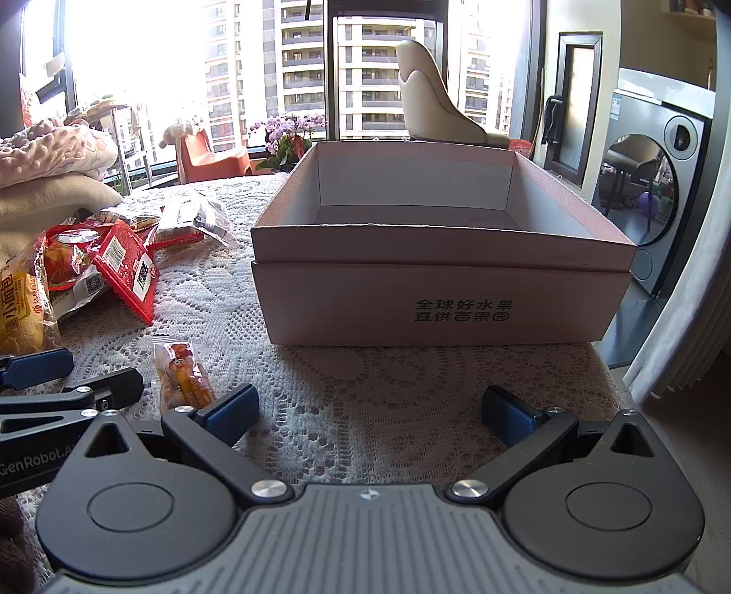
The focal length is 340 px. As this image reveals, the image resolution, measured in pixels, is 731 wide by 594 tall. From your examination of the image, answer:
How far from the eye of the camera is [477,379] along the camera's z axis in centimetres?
16.2

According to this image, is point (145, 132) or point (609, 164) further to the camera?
point (145, 132)

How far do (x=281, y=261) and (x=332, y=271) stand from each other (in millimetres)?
23

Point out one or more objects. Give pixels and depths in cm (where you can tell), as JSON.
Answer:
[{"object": "pink box", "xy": [439, 293], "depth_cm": 15.8}, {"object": "washing machine", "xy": [658, 183]}, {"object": "orange packet", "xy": [183, 375], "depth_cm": 13.5}]

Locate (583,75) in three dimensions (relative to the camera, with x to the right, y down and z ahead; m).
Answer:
(1.210, -1.320, 1.299)

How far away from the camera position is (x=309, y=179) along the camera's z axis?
0.821 feet

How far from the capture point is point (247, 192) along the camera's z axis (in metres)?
0.38

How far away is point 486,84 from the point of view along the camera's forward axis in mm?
1928

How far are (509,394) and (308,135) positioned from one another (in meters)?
1.94

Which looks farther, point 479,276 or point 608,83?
point 608,83

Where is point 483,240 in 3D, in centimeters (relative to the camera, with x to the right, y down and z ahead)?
(4.6, -2.8, 13.2)

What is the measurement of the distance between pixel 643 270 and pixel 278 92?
7.859 feet

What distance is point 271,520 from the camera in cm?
4.7

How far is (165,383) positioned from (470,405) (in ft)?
0.47

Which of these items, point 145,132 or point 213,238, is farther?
point 145,132

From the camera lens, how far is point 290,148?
1.67m

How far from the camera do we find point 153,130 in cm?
178.0

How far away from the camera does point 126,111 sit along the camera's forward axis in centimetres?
142.0
